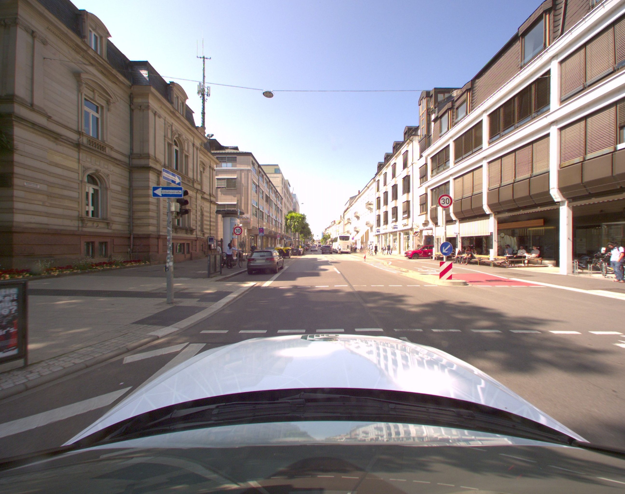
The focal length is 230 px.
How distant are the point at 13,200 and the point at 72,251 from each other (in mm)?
3245

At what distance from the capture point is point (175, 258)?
19125mm

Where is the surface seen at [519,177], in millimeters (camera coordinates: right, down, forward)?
(12128, -4029, 13982)

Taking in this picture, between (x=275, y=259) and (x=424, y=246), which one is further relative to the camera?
(x=424, y=246)

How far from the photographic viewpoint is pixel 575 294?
757 centimetres

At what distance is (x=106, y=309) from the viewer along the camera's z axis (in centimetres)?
558

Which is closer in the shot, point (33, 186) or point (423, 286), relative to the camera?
point (423, 286)

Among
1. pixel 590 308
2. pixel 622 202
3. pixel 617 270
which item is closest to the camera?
pixel 590 308

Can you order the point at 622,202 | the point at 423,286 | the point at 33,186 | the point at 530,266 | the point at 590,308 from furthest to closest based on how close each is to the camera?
the point at 530,266, the point at 622,202, the point at 33,186, the point at 423,286, the point at 590,308

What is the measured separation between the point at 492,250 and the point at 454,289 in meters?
11.5

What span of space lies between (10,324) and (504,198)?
20186 millimetres

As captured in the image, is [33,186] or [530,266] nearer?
[33,186]

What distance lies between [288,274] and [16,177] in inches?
488

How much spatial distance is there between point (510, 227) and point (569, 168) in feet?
25.8

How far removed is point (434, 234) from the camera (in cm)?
2443

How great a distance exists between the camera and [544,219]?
15599 millimetres

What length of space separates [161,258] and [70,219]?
18.4 feet

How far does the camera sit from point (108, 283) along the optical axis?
29.6ft

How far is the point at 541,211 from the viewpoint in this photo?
1553 cm

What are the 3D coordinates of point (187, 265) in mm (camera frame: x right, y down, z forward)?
(-9291, 1410, 16792)

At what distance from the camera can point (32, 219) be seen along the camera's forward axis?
10.5 meters

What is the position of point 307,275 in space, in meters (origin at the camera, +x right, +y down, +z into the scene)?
(-0.49, 1.55, 12.27)

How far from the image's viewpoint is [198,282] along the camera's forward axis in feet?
32.5
